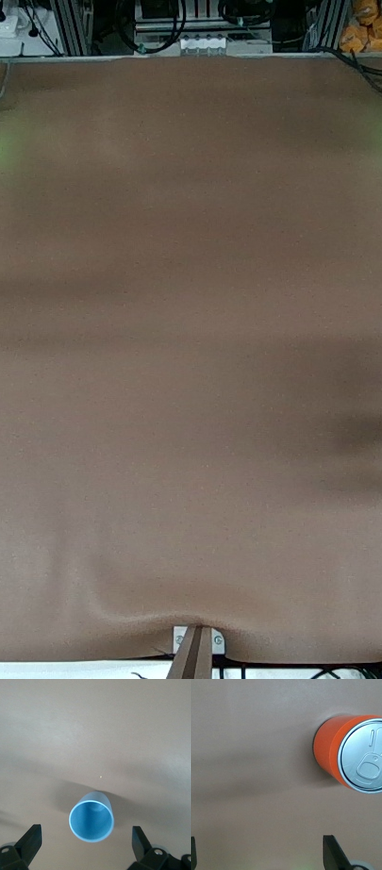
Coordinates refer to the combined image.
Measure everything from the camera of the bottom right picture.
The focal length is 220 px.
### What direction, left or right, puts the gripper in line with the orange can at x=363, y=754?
right

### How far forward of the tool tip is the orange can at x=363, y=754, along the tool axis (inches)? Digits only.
12.0

